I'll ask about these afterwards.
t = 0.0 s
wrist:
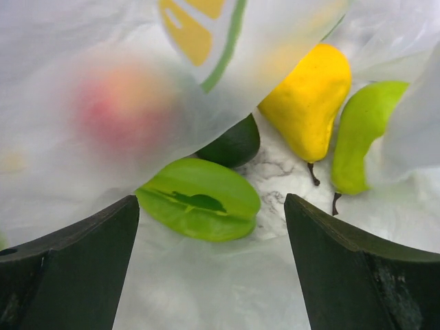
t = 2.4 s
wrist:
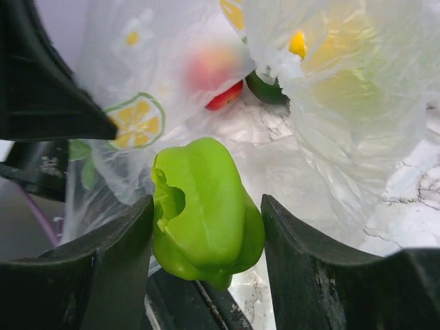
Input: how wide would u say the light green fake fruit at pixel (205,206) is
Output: 2.0 inches
